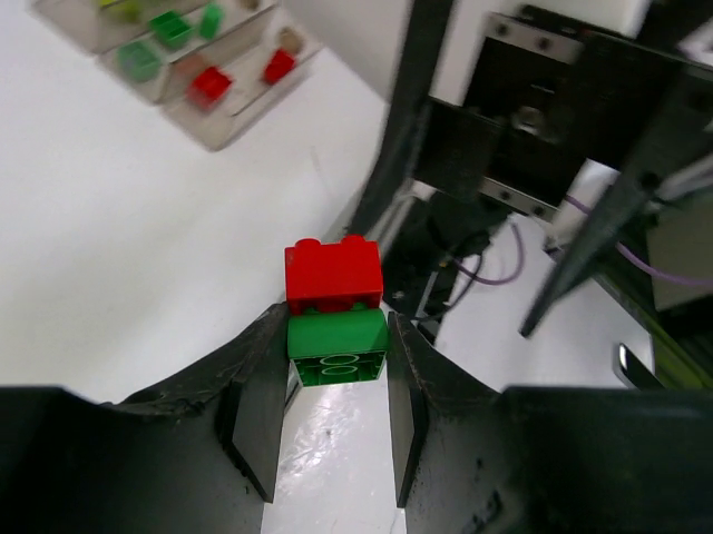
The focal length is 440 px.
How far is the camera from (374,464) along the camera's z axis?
0.030 m

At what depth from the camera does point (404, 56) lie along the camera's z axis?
205 millimetres

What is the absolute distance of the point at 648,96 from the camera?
18.0 cm

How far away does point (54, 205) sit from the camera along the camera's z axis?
37.1cm

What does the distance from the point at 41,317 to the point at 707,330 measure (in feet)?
12.468

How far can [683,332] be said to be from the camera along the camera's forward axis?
305.0cm

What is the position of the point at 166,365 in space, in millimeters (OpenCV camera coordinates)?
(-160, 79, 366)

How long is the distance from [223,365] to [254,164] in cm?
45.7

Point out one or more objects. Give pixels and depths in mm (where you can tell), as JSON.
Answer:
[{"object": "green brick", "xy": [338, 347]}, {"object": "red brick", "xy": [333, 275], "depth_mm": 146}]

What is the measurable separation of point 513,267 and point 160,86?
567 mm

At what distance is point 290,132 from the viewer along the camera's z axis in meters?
0.571

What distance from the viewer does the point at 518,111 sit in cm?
21.8

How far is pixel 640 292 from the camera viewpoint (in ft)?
10.242

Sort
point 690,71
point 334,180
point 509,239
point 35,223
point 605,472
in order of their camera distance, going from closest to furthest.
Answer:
point 605,472, point 690,71, point 35,223, point 334,180, point 509,239

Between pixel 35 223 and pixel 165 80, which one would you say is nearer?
pixel 35 223

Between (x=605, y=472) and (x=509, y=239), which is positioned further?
(x=509, y=239)

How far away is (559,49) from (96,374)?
1.213 feet

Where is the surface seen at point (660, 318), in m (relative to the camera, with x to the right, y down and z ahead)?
(2.183, 0.343, 3.113)
